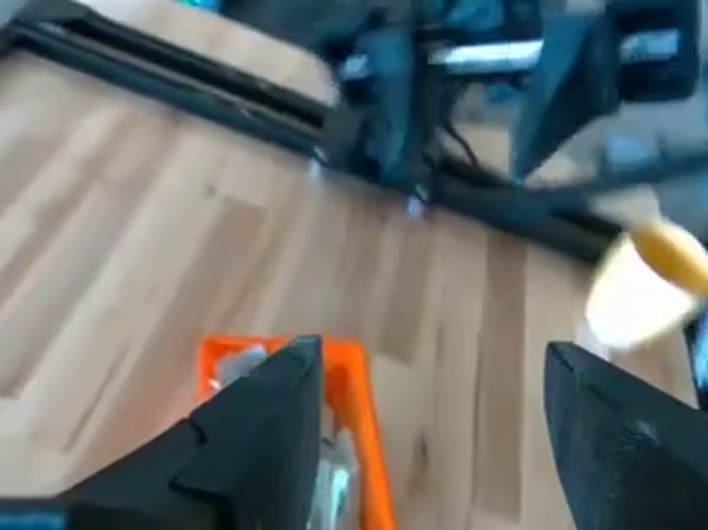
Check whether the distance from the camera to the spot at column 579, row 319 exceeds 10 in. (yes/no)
yes
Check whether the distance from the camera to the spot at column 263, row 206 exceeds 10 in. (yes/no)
yes
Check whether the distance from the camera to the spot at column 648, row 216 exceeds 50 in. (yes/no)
no
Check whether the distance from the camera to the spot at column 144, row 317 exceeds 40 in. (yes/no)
no
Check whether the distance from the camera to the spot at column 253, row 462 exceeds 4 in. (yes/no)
no
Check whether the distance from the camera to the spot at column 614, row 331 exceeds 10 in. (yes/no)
yes
